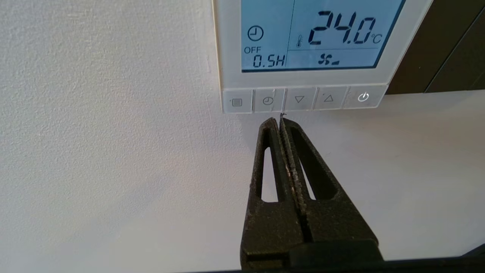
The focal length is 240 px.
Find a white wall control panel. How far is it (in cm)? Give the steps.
Position in the image: (227, 56)
Edges: (217, 56), (403, 56)
Size in pixels = 403 - 217 = 186 px
True size: about 8.3 cm
Depth = focal length * true size / size in pixels = 240 * 8.3 / 186 = 10.7 cm
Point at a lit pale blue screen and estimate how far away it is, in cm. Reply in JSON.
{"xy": [314, 33], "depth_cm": 9.9}
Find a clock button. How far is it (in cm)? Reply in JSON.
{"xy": [268, 100], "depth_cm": 11.5}
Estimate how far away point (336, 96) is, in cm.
12.2
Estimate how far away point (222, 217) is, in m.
0.239
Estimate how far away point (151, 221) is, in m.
0.232
